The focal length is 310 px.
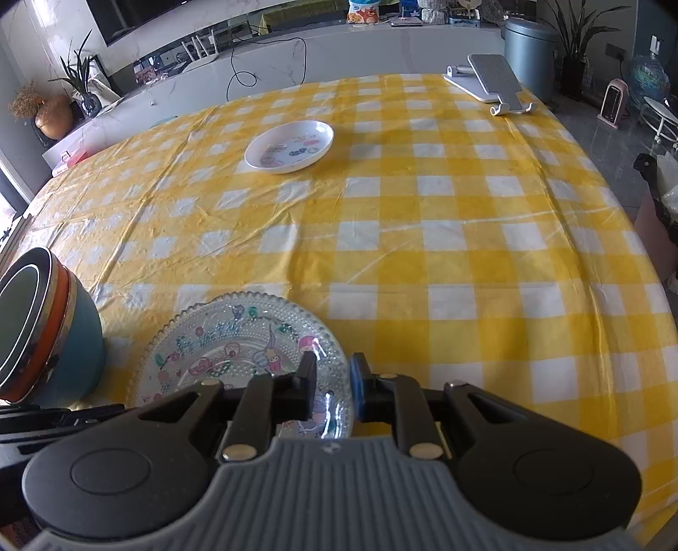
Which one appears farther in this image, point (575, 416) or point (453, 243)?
point (453, 243)

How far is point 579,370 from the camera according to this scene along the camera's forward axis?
14.6 cm

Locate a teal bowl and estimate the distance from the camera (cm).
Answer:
(81,352), 17.2 cm

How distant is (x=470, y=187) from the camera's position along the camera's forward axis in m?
0.248

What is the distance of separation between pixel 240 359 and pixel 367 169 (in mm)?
205

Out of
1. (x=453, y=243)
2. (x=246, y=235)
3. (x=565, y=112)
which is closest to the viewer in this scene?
(x=453, y=243)

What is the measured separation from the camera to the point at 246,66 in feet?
4.004

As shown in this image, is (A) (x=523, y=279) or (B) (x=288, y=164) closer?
(A) (x=523, y=279)

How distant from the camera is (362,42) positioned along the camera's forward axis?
43.63 inches

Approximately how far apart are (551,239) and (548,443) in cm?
20.3

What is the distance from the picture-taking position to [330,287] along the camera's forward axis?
21.7 cm

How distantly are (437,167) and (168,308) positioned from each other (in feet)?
0.874

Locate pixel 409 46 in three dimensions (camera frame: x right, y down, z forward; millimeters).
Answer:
(337, -1069, 1100)

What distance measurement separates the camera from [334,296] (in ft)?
0.697

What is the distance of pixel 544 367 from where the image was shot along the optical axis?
0.508 feet

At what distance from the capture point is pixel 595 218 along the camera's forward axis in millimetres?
206

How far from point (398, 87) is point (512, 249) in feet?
1.050

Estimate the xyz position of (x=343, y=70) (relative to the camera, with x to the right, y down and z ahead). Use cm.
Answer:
(4.6, -99.8, 123.3)
